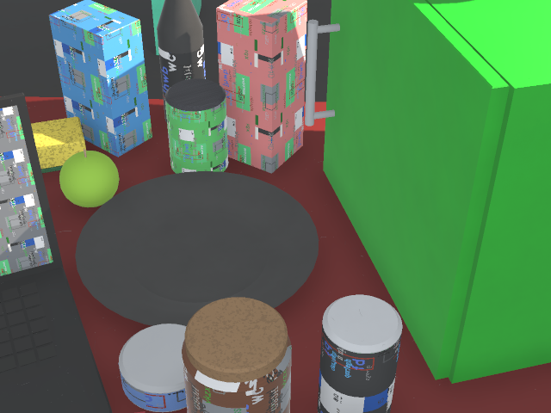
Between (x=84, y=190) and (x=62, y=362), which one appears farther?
(x=84, y=190)

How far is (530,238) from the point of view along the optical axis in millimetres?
675

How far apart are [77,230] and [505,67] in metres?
0.548

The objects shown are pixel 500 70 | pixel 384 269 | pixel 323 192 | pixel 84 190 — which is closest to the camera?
pixel 500 70

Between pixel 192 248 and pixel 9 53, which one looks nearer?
pixel 192 248

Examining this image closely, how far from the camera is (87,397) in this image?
2.431ft

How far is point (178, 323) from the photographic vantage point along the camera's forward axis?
0.802 metres

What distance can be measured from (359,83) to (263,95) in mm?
160

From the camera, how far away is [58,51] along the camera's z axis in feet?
3.386

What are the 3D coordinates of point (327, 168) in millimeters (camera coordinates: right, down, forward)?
(66, -48, 1019)

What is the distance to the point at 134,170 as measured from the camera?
1.042 metres

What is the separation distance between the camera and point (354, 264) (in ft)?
2.962

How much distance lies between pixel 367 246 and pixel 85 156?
0.344 m

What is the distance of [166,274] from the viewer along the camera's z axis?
882 mm

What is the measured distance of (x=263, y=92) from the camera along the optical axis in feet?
3.191

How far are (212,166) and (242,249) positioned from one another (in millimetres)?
144

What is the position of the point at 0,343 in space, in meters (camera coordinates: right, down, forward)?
(-0.269, 0.134, 0.792)
